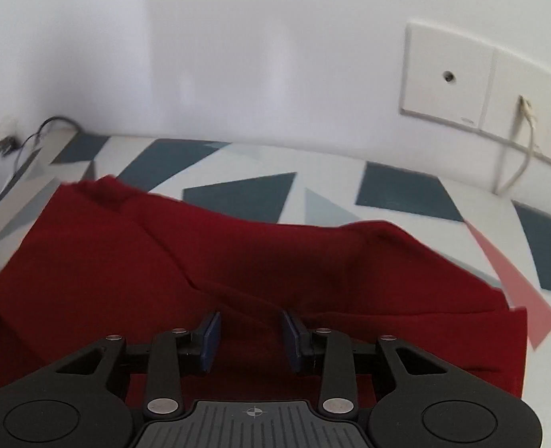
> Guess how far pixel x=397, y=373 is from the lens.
6.6 cm
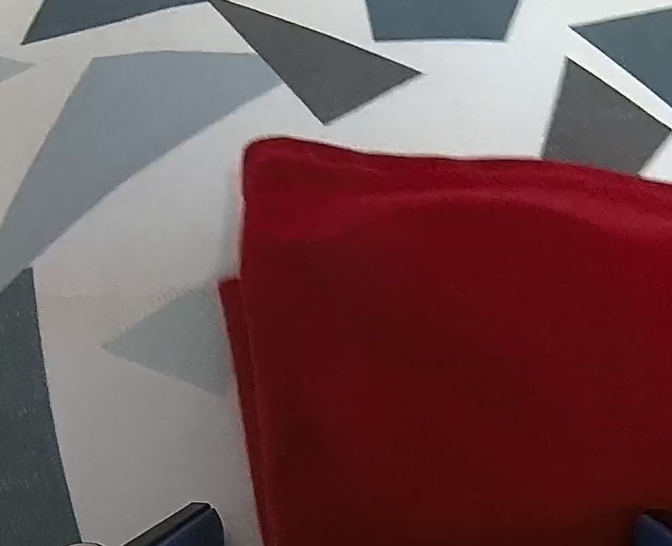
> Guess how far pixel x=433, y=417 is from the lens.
14.9 cm
